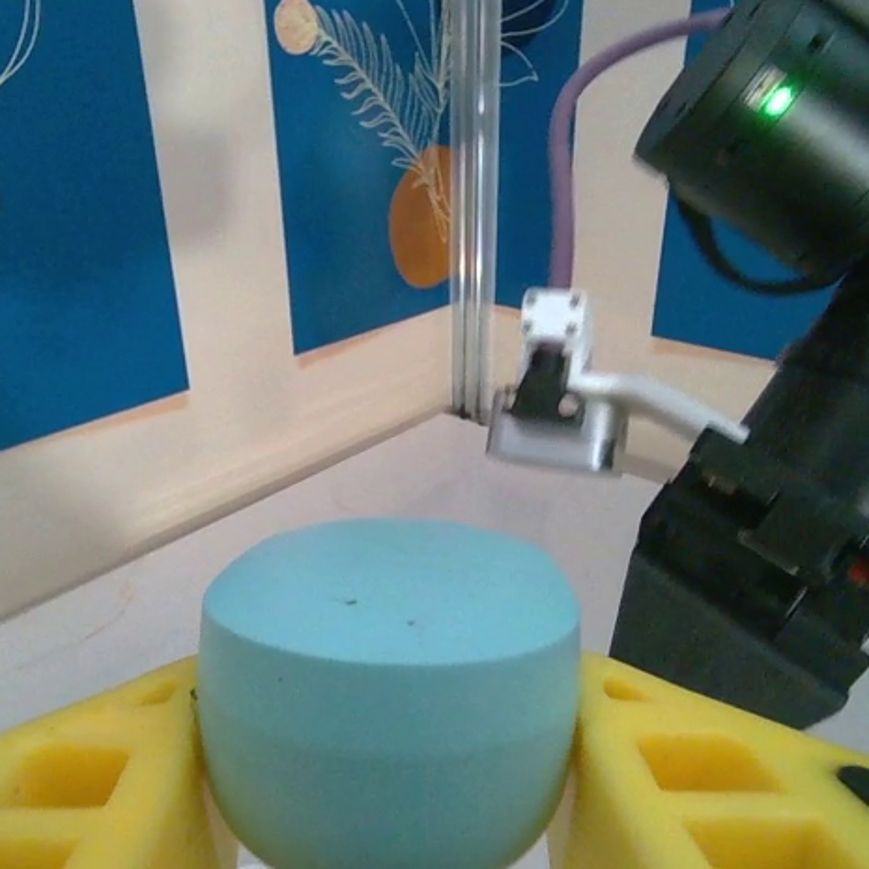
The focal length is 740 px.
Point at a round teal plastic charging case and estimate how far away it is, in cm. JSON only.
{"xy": [389, 686], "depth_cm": 5.9}
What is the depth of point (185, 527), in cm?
72.5
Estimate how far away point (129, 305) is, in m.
0.624
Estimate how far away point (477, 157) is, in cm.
85.3
